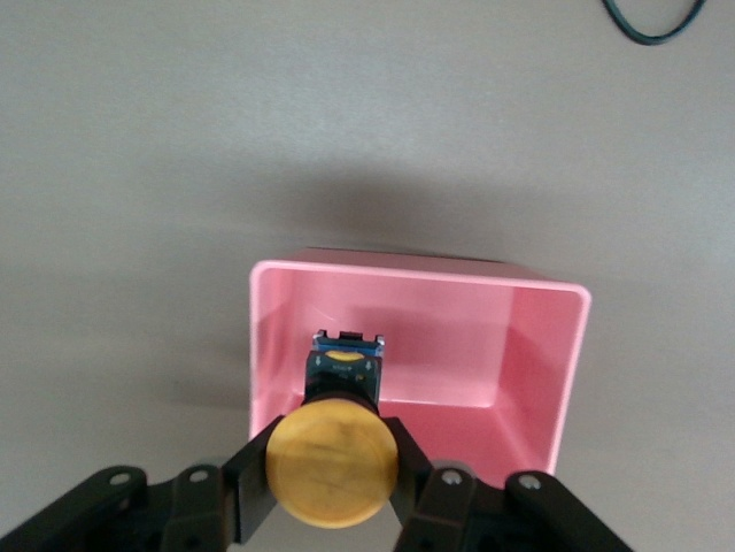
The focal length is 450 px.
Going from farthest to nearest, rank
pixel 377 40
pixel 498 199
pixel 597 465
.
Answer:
pixel 597 465 > pixel 498 199 > pixel 377 40

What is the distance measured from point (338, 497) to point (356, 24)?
0.216 metres

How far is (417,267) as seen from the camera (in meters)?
0.200

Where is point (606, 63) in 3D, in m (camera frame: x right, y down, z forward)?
(0.124, -0.112, 0.232)

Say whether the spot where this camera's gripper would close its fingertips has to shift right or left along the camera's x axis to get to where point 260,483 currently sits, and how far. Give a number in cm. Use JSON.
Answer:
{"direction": "left", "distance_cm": 2.0}

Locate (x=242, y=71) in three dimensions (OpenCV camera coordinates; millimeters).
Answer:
(-66, -107, 230)

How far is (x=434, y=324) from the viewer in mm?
264

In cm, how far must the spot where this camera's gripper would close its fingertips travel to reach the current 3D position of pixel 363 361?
3.0

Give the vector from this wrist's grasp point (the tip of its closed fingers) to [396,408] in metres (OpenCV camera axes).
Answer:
(0.027, 0.020, 0.107)

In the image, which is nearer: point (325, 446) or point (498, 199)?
point (325, 446)

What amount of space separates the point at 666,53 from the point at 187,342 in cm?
31.0

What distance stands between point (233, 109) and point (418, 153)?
101mm

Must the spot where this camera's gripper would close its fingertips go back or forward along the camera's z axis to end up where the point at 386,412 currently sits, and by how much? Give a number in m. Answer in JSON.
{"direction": "forward", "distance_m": 0.105}

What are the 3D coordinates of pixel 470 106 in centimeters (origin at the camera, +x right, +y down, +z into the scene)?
(5.3, -9.1, 23.6)

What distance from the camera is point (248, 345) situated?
10.55 inches

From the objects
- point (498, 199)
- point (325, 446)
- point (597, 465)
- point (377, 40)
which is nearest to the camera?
point (325, 446)

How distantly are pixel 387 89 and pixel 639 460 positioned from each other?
0.932 ft

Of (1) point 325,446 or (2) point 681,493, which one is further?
(2) point 681,493

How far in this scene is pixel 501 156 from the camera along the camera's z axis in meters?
0.242

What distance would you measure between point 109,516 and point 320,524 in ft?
0.183

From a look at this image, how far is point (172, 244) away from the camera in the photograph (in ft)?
0.826

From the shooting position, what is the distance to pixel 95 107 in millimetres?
233

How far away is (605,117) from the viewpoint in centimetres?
23.8

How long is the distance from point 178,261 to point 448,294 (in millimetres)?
156

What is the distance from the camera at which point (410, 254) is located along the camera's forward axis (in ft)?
0.844

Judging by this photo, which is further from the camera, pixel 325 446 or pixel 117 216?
pixel 117 216

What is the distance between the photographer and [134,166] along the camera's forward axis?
9.48 inches
